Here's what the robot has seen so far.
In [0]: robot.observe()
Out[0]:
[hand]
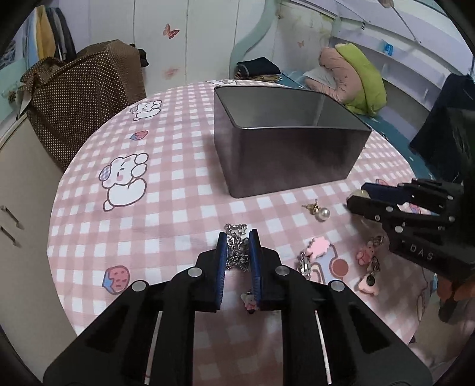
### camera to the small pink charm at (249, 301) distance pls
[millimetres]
101mm

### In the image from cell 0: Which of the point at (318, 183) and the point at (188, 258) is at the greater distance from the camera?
the point at (318, 183)

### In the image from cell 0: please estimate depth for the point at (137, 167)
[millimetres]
177mm

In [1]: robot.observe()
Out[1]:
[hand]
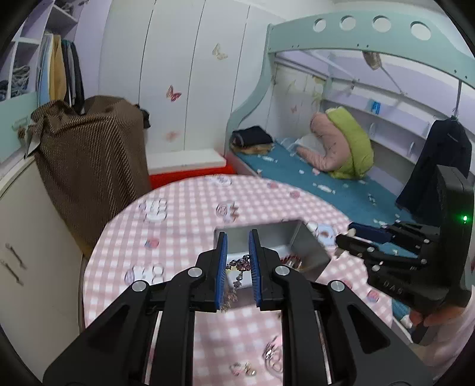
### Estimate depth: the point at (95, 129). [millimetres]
519mm

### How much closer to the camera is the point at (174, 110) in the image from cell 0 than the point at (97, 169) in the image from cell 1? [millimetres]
312mm

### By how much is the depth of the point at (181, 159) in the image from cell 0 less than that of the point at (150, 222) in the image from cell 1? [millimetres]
135mm

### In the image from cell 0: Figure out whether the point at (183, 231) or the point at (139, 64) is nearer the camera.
the point at (183, 231)

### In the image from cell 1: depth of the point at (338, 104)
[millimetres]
1621mm

